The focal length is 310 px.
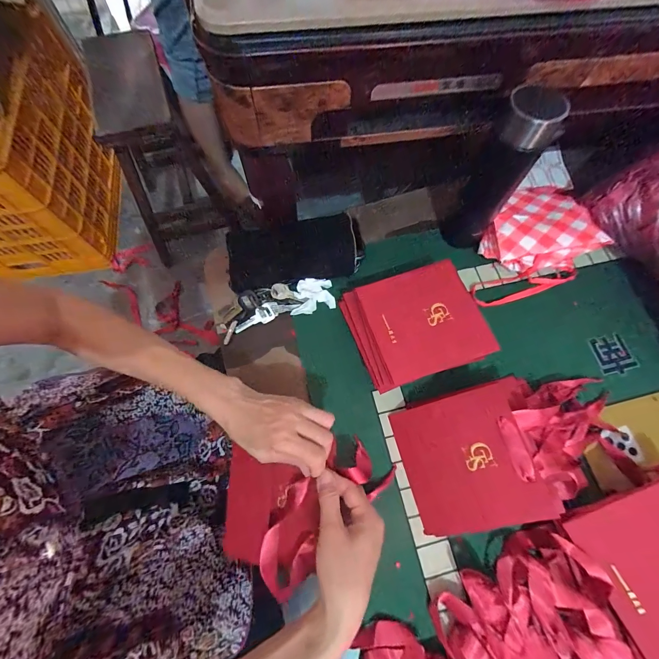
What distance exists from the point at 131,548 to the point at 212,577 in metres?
0.12

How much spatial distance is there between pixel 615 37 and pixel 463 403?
0.41 m

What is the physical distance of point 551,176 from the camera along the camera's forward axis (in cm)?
57.8

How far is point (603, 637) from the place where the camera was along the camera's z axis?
30.3 cm

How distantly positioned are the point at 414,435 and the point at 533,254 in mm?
309

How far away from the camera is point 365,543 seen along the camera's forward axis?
0.959 feet

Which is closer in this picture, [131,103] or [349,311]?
[349,311]

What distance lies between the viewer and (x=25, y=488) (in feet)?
0.84

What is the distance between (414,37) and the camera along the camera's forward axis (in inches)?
11.55

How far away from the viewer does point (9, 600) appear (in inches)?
8.96

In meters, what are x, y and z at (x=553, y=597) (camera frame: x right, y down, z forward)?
(0.226, 0.270, 0.313)

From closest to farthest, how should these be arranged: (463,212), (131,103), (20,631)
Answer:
1. (20,631)
2. (463,212)
3. (131,103)

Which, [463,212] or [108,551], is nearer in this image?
[108,551]

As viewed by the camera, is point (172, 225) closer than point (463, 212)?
No

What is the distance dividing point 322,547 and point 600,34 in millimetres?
574

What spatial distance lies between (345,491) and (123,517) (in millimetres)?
276

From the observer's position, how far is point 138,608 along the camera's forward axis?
369 mm

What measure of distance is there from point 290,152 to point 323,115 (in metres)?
0.07

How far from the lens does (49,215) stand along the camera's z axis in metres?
0.83

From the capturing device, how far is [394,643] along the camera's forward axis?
320 millimetres

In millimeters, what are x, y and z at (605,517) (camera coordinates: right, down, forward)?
(300, 205, 337)

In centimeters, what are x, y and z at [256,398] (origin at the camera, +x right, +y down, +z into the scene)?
(-8.1, 7.7, 34.6)

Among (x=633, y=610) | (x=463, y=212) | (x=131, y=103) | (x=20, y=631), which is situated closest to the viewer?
(x=20, y=631)
